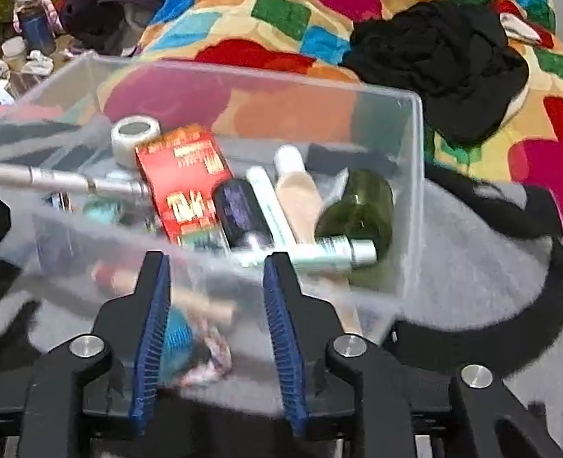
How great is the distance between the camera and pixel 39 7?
3.036ft

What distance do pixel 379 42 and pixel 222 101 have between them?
42.7 centimetres

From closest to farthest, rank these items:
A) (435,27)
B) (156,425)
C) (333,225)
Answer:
(156,425), (333,225), (435,27)

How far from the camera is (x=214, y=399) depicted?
0.617ft

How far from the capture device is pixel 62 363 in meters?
0.070

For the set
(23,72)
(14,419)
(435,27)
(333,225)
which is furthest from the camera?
(23,72)

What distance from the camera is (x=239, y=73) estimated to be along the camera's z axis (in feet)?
0.873

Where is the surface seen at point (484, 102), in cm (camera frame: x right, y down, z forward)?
(30.5, -17.0, 55.6)

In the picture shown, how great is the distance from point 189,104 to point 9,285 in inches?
7.01

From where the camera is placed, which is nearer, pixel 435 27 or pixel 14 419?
pixel 14 419

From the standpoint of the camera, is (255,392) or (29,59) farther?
(29,59)

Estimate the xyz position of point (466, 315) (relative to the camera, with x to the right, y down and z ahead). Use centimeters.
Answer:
(10.6, 5.2, 22.4)

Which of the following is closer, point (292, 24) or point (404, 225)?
point (404, 225)

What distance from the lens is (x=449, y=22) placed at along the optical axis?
2.045 ft

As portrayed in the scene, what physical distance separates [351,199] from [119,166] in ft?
0.619

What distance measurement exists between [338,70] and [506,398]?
1.760 feet

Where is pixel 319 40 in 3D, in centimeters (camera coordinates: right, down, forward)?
(7.4, -32.0, 68.1)

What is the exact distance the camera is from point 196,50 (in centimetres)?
55.0

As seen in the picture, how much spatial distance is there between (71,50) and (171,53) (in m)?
0.586

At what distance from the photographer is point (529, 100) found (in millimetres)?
542

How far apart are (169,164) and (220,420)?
0.166 metres

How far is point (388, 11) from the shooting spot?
2.409 feet

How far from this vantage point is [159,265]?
109 mm
